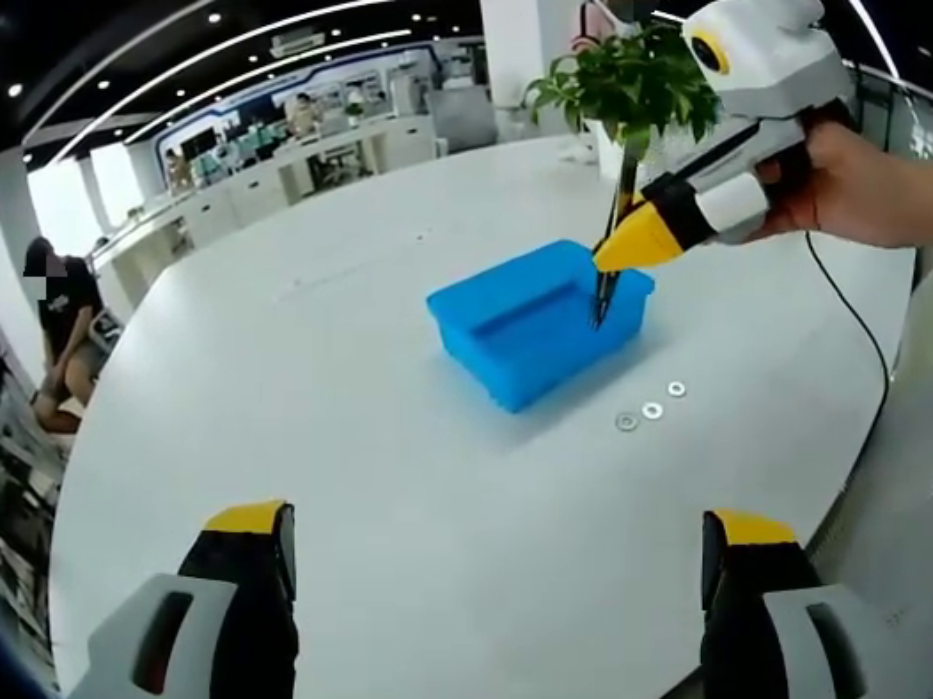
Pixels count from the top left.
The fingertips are 11.0 centimeters off the table.
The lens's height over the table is 22.8 centimeters.
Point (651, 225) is 15.5 centimeters above the table.
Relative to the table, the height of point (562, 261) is 3.3 centimeters.
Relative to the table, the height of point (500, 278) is 4.4 centimeters.
